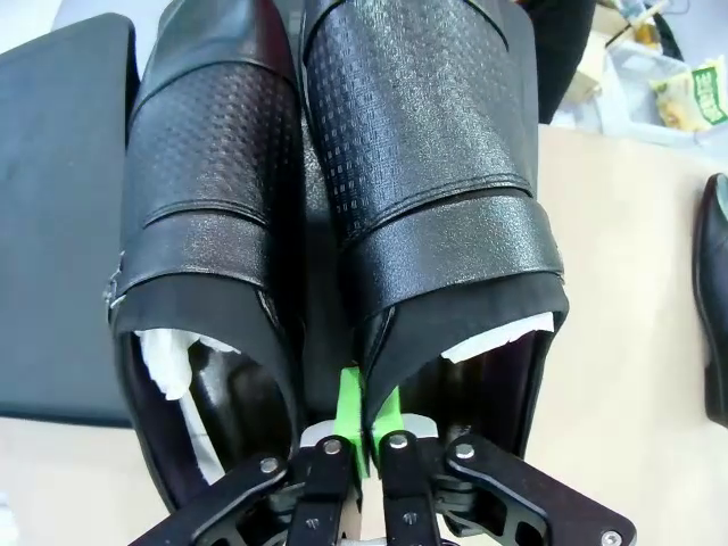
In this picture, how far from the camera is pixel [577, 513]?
7 centimetres

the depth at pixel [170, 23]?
17 centimetres

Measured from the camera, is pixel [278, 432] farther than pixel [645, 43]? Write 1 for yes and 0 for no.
0

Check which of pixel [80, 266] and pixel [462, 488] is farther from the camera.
pixel [80, 266]

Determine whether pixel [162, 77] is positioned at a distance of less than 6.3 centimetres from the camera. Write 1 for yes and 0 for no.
0

